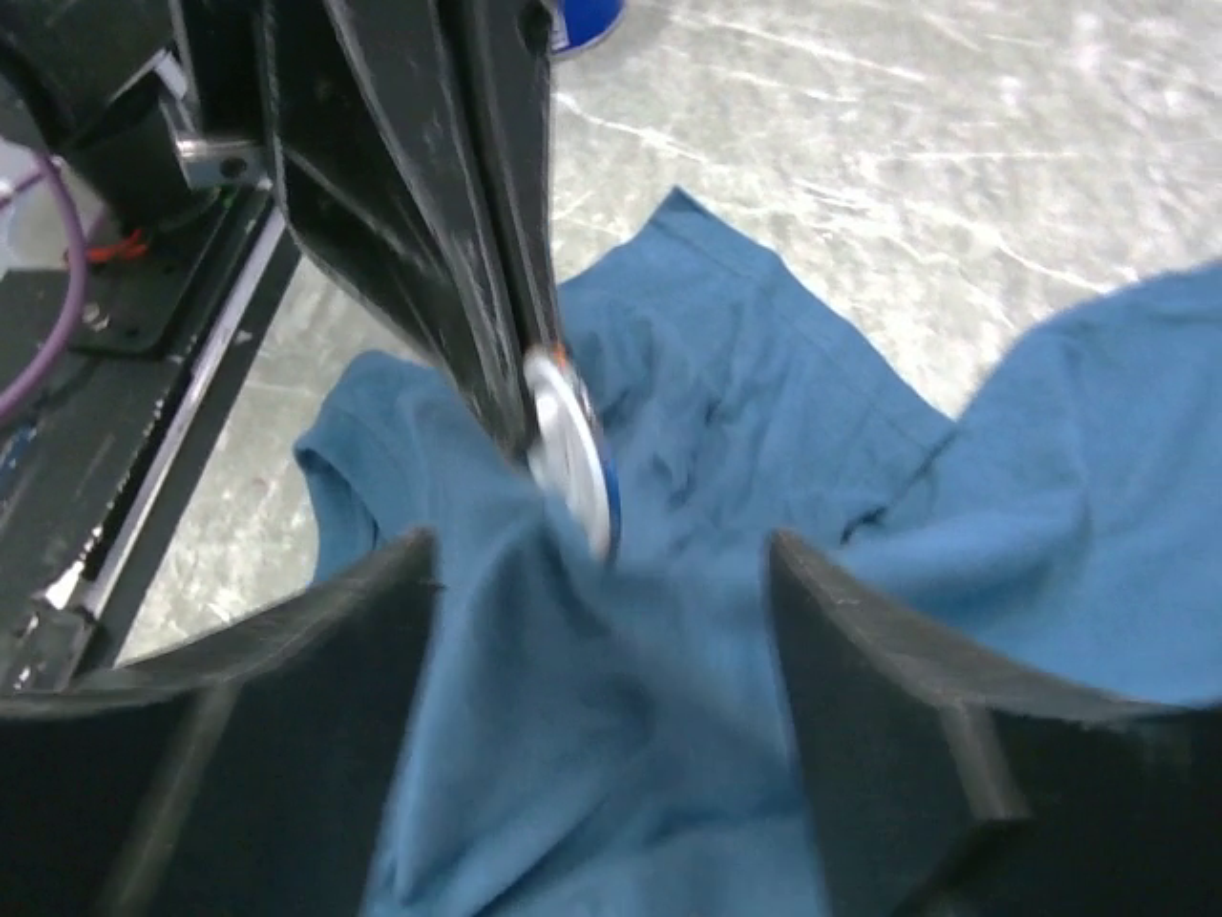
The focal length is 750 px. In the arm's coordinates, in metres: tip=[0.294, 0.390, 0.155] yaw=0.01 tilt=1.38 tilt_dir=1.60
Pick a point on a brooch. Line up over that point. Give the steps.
Brooch: pixel (569, 463)
Going straight down, the gripper lands at: (599, 547)
Gap right in the image ≈ -0.005 m
Gap up in the image ≈ 0.013 m
Image right, in the arm's axes = (cos(yaw), sin(yaw)) = (cos(0.01), sin(0.01)) = (1.000, 0.010)
Image up, in the arm's axes = (-sin(yaw), cos(yaw)) = (-0.010, 1.000)
Move = gap right × image right + gap up × image up = -0.005 × (1.000, 0.010) + 0.013 × (-0.010, 1.000) = (-0.005, 0.013) m
Target = tip + move = (0.294, 0.390) + (-0.005, 0.013) = (0.289, 0.403) m
Distance to move = √((-0.005)² + 0.013²) = 0.014 m
Lined up already (within 0.02 m)? 0.014 < 0.02, so yes
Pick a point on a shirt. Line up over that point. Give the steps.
Shirt: pixel (650, 765)
Going straight down, the gripper lands at: (599, 547)
Gap right in the image ≈ 0.003 m
Gap up in the image ≈ -0.026 m
Image right, in the arm's axes = (cos(yaw), sin(yaw)) = (cos(0.01), sin(0.01)) = (1.000, 0.010)
Image up, in the arm's axes = (-sin(yaw), cos(yaw)) = (-0.010, 1.000)
Move = gap right × image right + gap up × image up = 0.003 × (1.000, 0.010) + (-0.026) × (-0.010, 1.000) = (0.003, -0.026) m
Target = tip + move = (0.294, 0.390) + (0.003, -0.026) = (0.297, 0.364) m
Distance to move = √(0.003² + (-0.026)²) = 0.026 m
Lined up already (within 0.02 m)? 0.026 ≥ 0.02, so no
